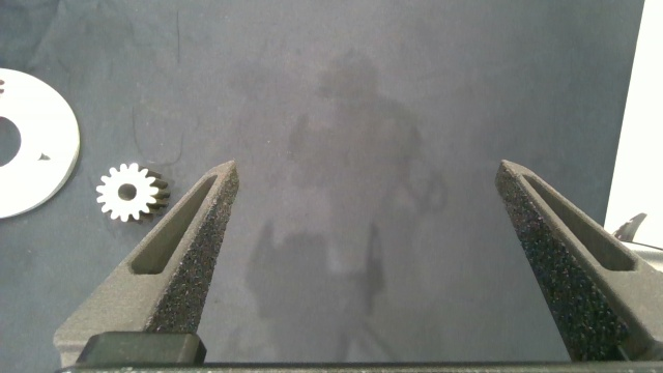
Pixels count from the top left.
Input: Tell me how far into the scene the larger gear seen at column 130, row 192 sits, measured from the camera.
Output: 30.4 centimeters
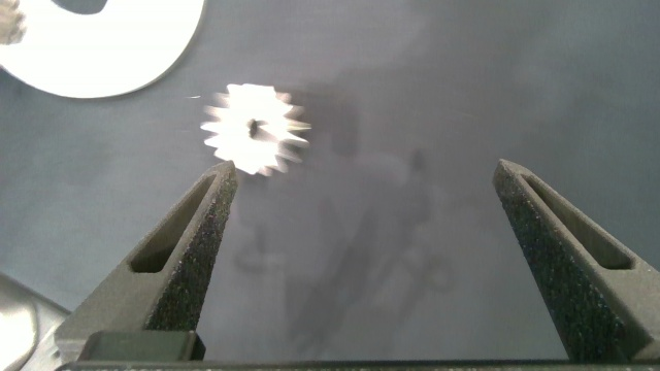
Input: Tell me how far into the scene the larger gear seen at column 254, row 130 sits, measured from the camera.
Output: 19.1 centimeters
